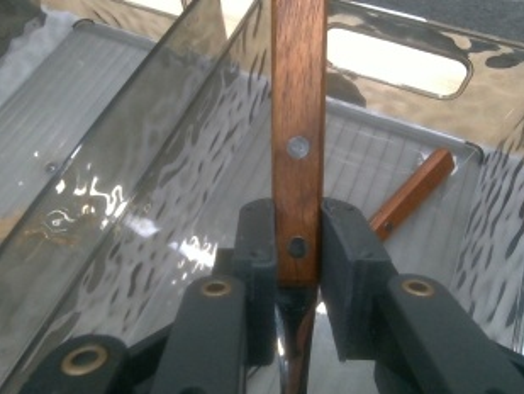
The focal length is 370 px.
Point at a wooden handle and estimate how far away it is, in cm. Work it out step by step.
Pixel: (297, 55)
Opposite edges: (272, 143), (323, 143)
Size in pixels = 323 − 272 = 51 px
Actual size ≈ 1.2 cm
Distance from the camera = focal length × actual size / size in pixels = 370 × 1.2 / 51 = 8.7 cm
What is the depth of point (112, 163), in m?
0.187
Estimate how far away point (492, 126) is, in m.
0.213
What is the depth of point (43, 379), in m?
0.052
